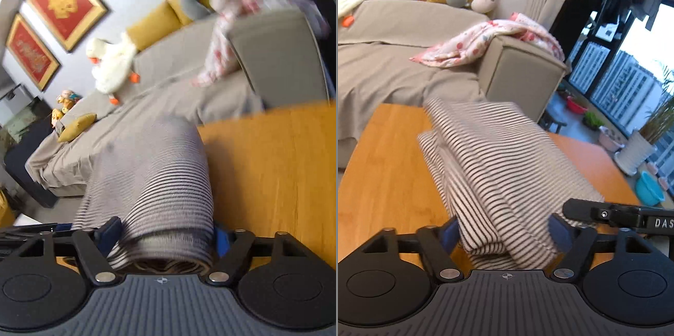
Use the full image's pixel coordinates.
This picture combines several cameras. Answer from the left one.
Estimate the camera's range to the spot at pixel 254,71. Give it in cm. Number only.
43.9

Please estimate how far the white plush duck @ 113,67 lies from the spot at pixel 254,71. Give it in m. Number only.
1.123

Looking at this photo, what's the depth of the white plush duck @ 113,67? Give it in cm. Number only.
124.1

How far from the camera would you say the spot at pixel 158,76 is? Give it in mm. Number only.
1178

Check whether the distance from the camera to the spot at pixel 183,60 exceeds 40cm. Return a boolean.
true

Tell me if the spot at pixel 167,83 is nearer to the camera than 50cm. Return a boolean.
false

